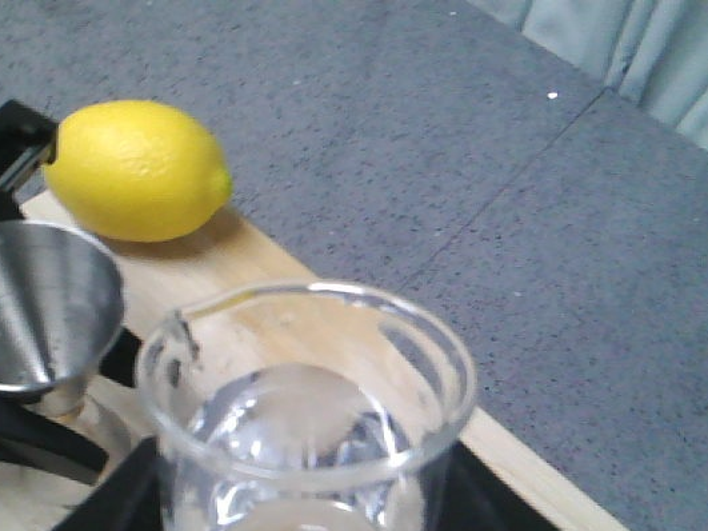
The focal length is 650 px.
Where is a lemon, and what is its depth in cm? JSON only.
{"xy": [139, 172], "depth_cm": 27.8}
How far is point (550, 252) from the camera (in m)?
0.399
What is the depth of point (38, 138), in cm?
22.4
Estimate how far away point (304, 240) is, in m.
0.369
